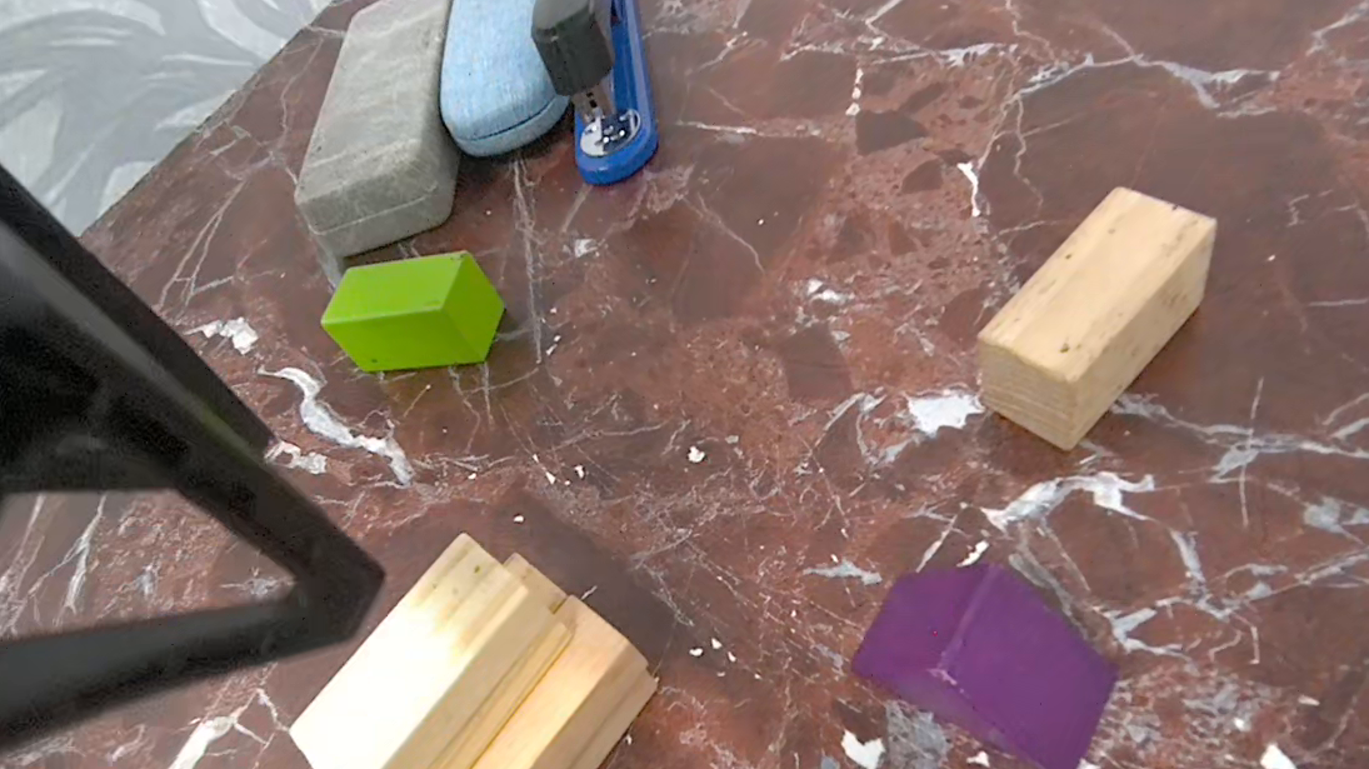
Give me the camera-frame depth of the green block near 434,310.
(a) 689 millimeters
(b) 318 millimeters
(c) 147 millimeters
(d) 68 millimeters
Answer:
(b) 318 millimeters
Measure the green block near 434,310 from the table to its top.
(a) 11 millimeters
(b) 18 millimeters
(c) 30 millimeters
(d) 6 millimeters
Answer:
(c) 30 millimeters
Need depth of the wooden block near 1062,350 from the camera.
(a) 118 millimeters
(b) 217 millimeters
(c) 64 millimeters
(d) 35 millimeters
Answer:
(b) 217 millimeters
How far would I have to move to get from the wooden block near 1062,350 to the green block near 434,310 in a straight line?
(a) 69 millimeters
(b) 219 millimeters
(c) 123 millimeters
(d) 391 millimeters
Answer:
(b) 219 millimeters
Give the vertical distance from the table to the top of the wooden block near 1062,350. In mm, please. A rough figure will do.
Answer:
30 millimeters.
